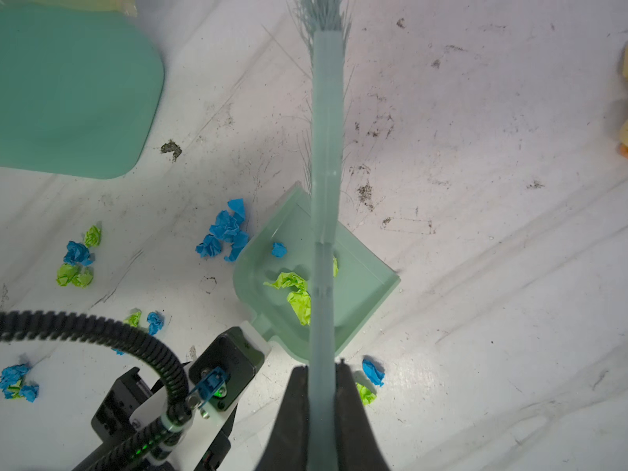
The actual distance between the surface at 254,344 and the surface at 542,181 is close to 282 millimetres.
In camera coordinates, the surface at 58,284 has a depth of 396 millimetres.
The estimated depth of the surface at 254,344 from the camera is 178 millimetres.
